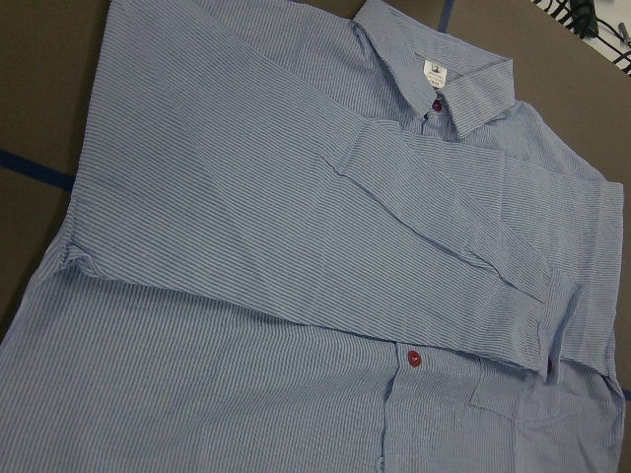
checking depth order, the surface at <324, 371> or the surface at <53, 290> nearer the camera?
The surface at <53, 290> is closer to the camera.
